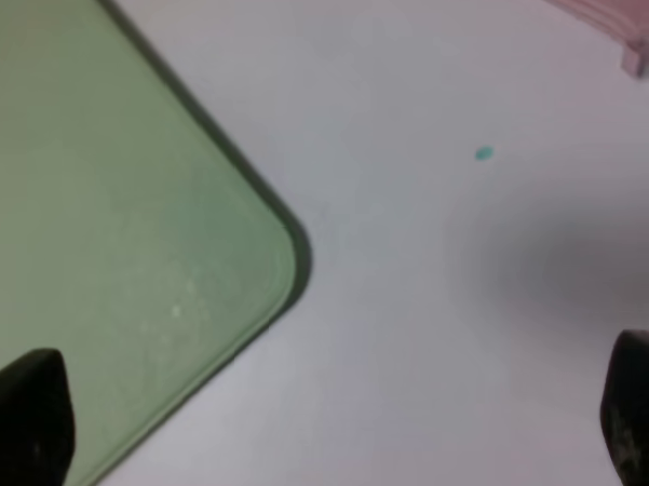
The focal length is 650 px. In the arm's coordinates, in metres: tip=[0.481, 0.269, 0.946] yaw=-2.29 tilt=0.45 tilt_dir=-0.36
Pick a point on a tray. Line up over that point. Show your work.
Tray: at (88, 184)
Going straight down, the gripper lands at: (385, 295)
Offset right in the picture ≈ -0.164 m
Offset up in the picture ≈ 0.061 m
Picture right, in the arm's axes = (cos(yaw), sin(yaw)) = (cos(-2.29), sin(-2.29)) = (-0.659, -0.752)
Picture up, in the arm's axes = (-sin(yaw), cos(yaw)) = (0.752, -0.659)
Move = offset right × picture right + offset up × picture up = -0.164 × (-0.659, -0.752) + 0.061 × (0.752, -0.659) = (0.154, 0.083) m
Target = tip + move = (0.481, 0.269) + (0.154, 0.083) = (0.635, 0.352) m
Length of the move = √(0.154² + 0.083²) = 0.175 m
Lined up to begin with (within 0.02 m)? 0.175 ≥ 0.02, so no
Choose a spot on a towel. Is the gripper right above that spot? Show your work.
Towel: at (590, 0)
Going straight down, the gripper lands at: (385, 295)
Offset right in the picture ≈ 0.096 m
Offset up in the picture ≈ 0.140 m
Picture right, in the arm's axes = (cos(yaw), sin(yaw)) = (cos(-2.29), sin(-2.29)) = (-0.659, -0.752)
Picture up, in the arm's axes = (-sin(yaw), cos(yaw)) = (0.752, -0.659)
Move = offset right × picture right + offset up × picture up = 0.096 × (-0.659, -0.752) + 0.140 × (0.752, -0.659) = (0.042, -0.164) m
Target = tip + move = (0.481, 0.269) + (0.042, -0.164) = (0.523, 0.105) m
Length of the move = √(0.042² + (-0.164)²) = 0.169 m
Lined up (within 0.02 m)? 0.169 ≥ 0.02, so no
